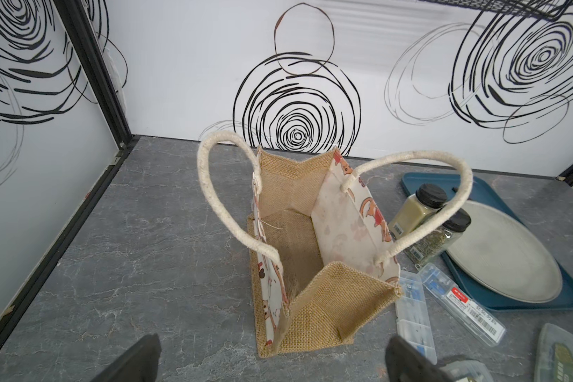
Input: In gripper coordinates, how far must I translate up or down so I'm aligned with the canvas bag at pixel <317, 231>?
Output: down 126 millimetres
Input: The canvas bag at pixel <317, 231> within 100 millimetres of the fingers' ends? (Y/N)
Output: N
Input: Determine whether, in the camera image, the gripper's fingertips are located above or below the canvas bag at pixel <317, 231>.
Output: below
